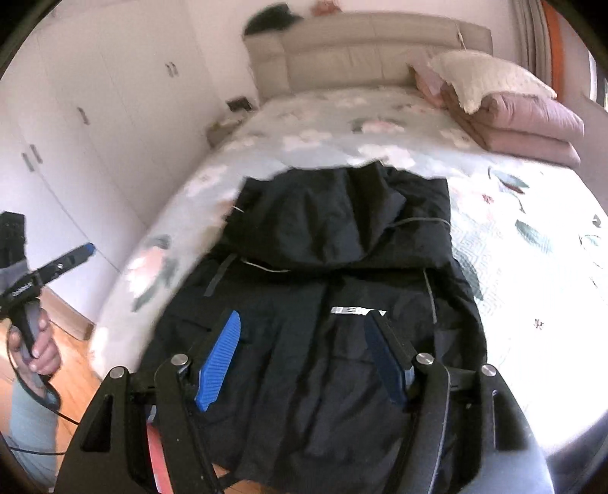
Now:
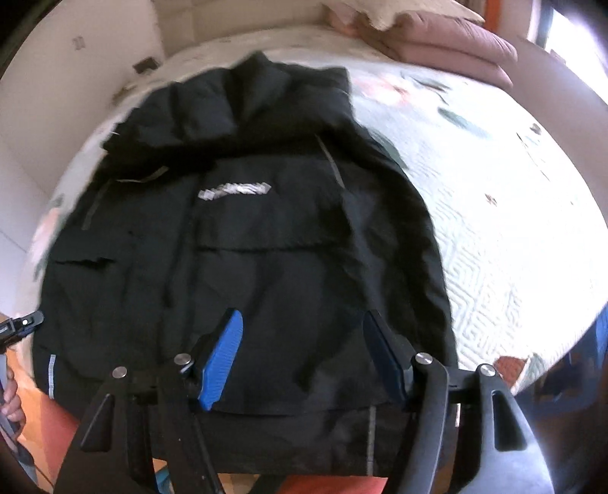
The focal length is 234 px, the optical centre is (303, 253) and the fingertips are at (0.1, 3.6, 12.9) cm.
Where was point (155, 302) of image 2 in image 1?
[290, 386]
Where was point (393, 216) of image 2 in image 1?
[463, 348]
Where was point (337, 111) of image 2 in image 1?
[442, 252]
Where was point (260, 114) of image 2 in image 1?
[382, 243]
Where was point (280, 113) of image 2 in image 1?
[399, 247]
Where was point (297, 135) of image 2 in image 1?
[408, 267]
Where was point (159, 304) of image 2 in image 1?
[294, 388]
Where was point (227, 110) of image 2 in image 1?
[356, 235]
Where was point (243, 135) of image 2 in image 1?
[368, 262]
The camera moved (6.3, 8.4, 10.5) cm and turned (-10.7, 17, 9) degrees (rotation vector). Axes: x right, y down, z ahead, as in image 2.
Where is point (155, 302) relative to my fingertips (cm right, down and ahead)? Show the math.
In image 1: (290, 386)
Lens distortion: too large to triangulate
Estimated depth: about 18.2 cm
Right of the camera: about -13.7 cm
Down from the camera: about 4.6 cm
Offset = (right, down, depth) - fingertips = (-13.7, 4.6, 18.2) - (0.1, 3.6, 12.9) = (-13.8, 1.0, 5.3) cm
Between the fingers? no
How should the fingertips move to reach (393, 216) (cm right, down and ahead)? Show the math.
In image 1: (463, 348)
Lens distortion: too large to triangulate
Estimated depth: about 20.8 cm
Right of the camera: about 8.6 cm
Down from the camera: about -3.5 cm
Offset = (right, down, depth) - fingertips = (8.6, -3.5, 20.8) - (0.1, 3.6, 12.9) = (8.5, -7.1, 7.9) cm
Between the fingers? no
